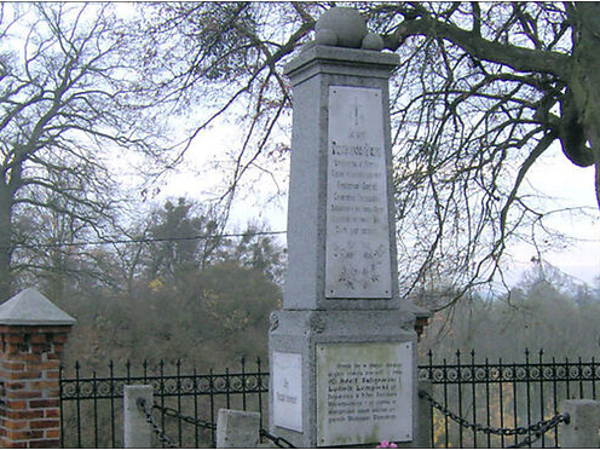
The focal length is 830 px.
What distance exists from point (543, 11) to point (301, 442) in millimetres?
7536

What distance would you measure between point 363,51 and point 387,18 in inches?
190

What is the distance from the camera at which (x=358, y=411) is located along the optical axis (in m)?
5.68

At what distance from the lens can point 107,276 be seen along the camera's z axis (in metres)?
17.6

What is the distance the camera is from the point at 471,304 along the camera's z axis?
10368 mm

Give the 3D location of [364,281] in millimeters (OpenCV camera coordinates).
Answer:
(457, 397, 5849)

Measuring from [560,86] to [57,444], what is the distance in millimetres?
7426

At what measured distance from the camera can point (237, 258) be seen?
19.6 metres

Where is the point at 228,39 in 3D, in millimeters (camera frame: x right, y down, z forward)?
(-933, -2409, 10780)

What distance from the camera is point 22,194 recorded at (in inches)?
685

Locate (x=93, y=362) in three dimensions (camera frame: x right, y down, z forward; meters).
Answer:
(-4.14, 2.76, 16.73)

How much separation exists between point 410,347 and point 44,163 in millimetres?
12771

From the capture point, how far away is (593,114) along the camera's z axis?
7886 mm

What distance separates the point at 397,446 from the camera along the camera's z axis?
5741 mm

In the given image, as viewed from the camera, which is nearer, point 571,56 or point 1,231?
point 571,56

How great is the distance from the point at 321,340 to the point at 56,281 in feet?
41.3

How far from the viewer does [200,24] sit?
34.6ft

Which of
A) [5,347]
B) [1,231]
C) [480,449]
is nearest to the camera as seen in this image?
[5,347]

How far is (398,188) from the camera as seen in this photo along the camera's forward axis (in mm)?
10202

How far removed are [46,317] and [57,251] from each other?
10555 millimetres

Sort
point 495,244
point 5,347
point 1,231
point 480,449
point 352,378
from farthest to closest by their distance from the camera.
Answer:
point 1,231 > point 495,244 > point 480,449 > point 5,347 > point 352,378

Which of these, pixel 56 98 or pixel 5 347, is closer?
pixel 5 347

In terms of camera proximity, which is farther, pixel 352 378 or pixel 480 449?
pixel 480 449
